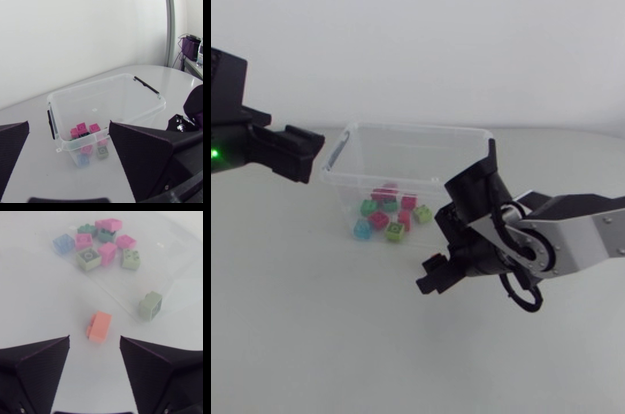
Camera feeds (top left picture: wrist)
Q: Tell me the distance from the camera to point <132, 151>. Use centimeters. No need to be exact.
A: I'd say 8 centimetres.
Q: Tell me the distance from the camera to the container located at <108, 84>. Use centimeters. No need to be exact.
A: The depth is 41 centimetres.
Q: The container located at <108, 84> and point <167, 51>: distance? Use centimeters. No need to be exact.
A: Best guess: 78 centimetres.
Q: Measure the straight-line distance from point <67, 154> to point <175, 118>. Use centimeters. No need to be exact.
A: roughly 32 centimetres
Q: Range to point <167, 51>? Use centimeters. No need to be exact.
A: 88 centimetres from the camera.
